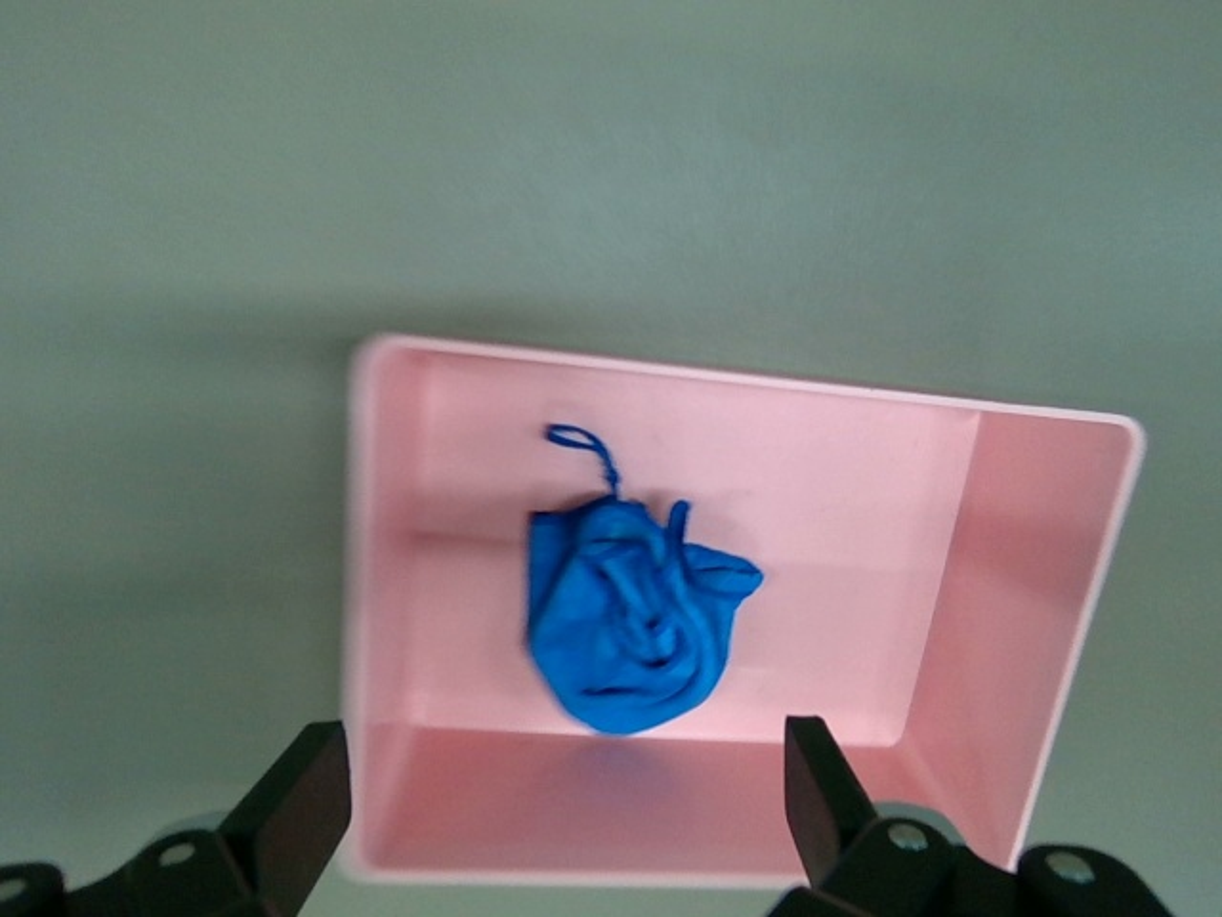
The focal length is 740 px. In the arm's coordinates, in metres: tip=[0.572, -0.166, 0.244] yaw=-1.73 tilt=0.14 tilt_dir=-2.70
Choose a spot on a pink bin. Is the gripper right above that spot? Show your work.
Pink bin: pixel (930, 535)
Going straight down, the gripper lands at: (554, 476)
Gap right in the picture ≈ 0.209 m
Gap up in the picture ≈ -0.041 m
Picture right, in the arm's axes = (cos(yaw), sin(yaw)) = (cos(-1.73), sin(-1.73)) = (-0.159, -0.987)
Picture up, in the arm's axes = (-sin(yaw), cos(yaw)) = (0.987, -0.159)
Move = gap right × picture right + gap up × picture up = 0.209 × (-0.159, -0.987) + (-0.041) × (0.987, -0.159) = (-0.074, -0.200) m
New position = tip + move = (0.572, -0.166) + (-0.074, -0.200) = (0.498, -0.366) m
Distance to move = √((-0.074)² + (-0.200)²) = 0.213 m
Lined up (within 0.02 m)? 0.213 ≥ 0.02, so no
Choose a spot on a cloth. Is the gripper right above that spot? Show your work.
Cloth: pixel (631, 619)
Going straight down, the gripper lands at: (554, 476)
Gap right in the picture ≈ 0.036 m
Gap up in the picture ≈ -0.064 m
Picture right, in the arm's axes = (cos(yaw), sin(yaw)) = (cos(-1.73), sin(-1.73)) = (-0.159, -0.987)
Picture up, in the arm's axes = (-sin(yaw), cos(yaw)) = (0.987, -0.159)
Move = gap right × picture right + gap up × picture up = 0.036 × (-0.159, -0.987) + (-0.064) × (0.987, -0.159) = (-0.069, -0.025) m
New position = tip + move = (0.572, -0.166) + (-0.069, -0.025) = (0.503, -0.191) m
Distance to move = √((-0.069)² + (-0.025)²) = 0.073 m
Lined up (within 0.02 m)? 0.073 ≥ 0.02, so no
